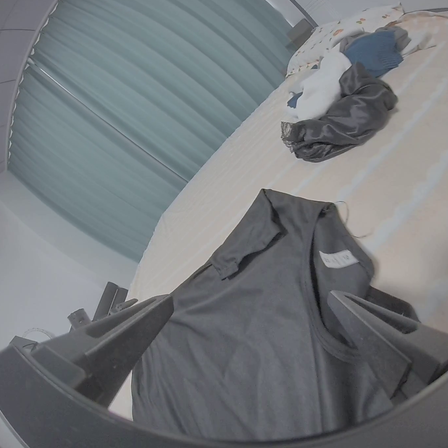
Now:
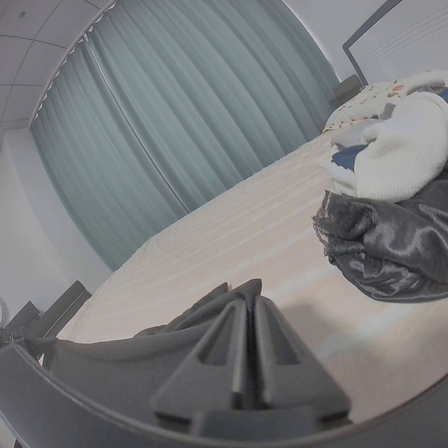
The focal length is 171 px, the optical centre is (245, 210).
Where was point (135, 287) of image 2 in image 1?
[176, 241]
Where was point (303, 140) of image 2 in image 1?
[271, 88]
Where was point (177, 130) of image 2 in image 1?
[154, 112]
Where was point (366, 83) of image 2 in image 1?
[316, 24]
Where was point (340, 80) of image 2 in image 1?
[292, 25]
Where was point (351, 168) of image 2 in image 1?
[296, 107]
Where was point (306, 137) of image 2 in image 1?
[273, 85]
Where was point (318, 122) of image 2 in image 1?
[280, 67]
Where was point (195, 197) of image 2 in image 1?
[188, 167]
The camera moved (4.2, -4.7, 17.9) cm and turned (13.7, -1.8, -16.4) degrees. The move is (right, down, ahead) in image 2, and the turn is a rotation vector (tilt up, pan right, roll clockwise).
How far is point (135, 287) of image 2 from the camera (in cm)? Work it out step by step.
Match in image 1: (176, 241)
Lens distortion: too large to triangulate
Estimated depth ~ 46.5 cm
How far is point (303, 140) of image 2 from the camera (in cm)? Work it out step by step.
Match in image 1: (271, 88)
Lens distortion: too large to triangulate
Estimated depth ~ 129.3 cm
